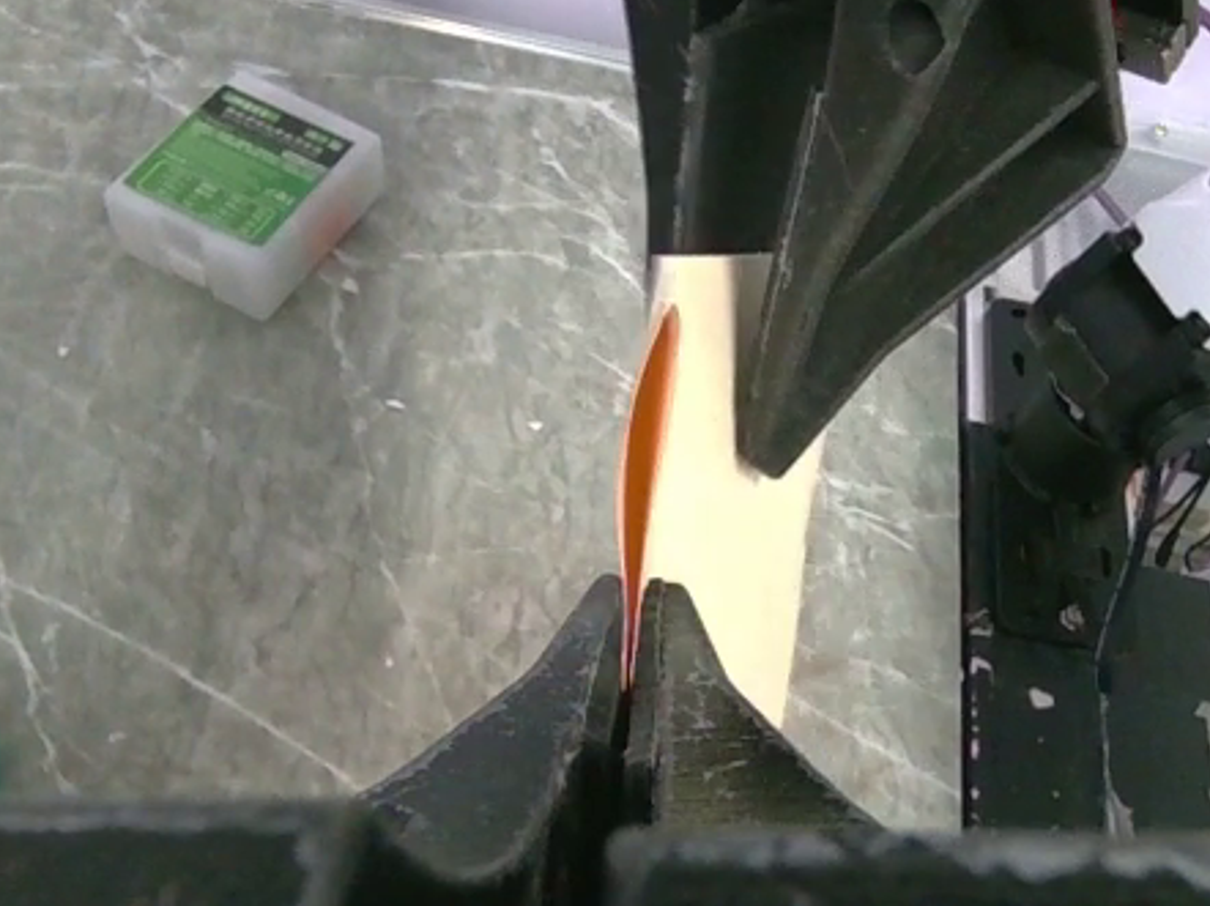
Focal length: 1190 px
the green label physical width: 7.3cm
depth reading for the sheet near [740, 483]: 19.0cm
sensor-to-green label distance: 55.9cm
